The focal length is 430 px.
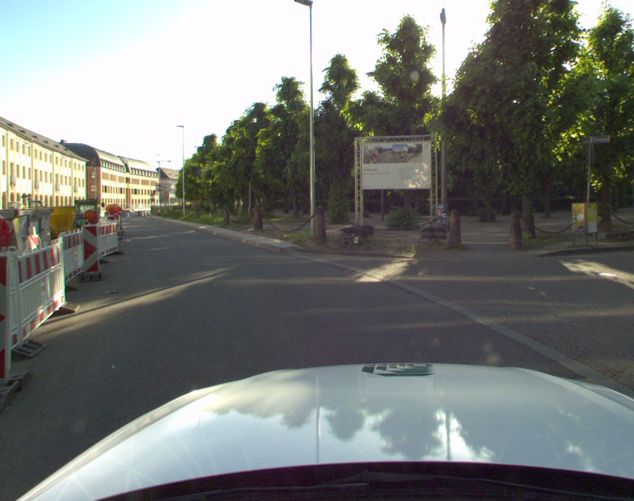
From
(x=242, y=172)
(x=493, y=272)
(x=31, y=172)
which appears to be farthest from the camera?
(x=31, y=172)

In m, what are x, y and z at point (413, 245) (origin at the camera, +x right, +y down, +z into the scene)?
(3.03, -0.15, 13.16)

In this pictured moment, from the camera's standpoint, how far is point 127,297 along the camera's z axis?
8.27m

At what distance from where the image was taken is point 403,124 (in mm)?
18746

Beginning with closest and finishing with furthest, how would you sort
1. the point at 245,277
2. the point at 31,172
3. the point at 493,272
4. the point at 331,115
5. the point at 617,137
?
the point at 493,272 < the point at 245,277 < the point at 617,137 < the point at 331,115 < the point at 31,172

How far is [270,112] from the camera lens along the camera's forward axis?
32.2 m

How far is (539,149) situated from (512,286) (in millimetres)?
8539

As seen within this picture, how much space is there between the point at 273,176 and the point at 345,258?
70.1ft

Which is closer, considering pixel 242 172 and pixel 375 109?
pixel 375 109

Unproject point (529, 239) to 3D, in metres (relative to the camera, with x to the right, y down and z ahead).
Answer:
(7.14, -0.30, 13.53)

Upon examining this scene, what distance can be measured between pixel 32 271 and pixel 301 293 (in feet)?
26.1

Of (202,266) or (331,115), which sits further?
(331,115)

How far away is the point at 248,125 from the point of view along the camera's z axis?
37182mm

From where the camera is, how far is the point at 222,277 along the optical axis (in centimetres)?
982

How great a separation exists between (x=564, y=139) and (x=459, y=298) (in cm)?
962

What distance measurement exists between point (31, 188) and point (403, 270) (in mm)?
92917

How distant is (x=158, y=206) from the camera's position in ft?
219

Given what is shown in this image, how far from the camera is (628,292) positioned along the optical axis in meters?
6.17

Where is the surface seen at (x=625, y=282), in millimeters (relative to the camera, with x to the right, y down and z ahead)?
(5397, 595, 6868)

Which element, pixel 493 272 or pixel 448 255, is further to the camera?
pixel 448 255

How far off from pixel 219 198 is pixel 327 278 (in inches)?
2024

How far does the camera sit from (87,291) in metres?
8.94

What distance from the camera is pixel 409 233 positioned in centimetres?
1764
